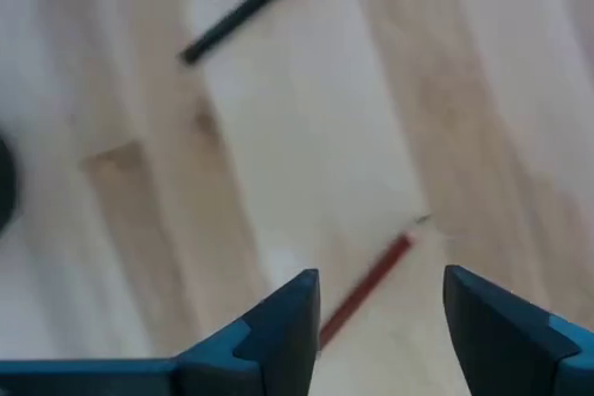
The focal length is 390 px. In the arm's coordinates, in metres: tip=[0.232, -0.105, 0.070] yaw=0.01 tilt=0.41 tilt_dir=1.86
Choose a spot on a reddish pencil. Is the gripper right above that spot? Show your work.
Reddish pencil: pixel (369, 285)
Spot straight below the gripper: (384, 261)
Gap right in the image ~ -0.008 m
Gap up in the image ~ -0.012 m
Image right, in the arm's axes = (cos(yaw), sin(yaw)) = (cos(0.01), sin(0.01)) = (1.000, 0.010)
Image up, in the arm's axes = (-sin(yaw), cos(yaw)) = (-0.010, 1.000)
Move = gap right * image right + gap up * image up = -0.008 * (1.000, 0.010) + (-0.012) * (-0.010, 1.000) = (-0.008, -0.012) m
New position = tip + move = (0.232, -0.105) + (-0.008, -0.012) = (0.224, -0.117) m
Distance to move = sqrt((-0.008)**2 + (-0.012)**2) = 0.014 m
Lined up (within 0.02 m)? 0.014 < 0.02, so yes
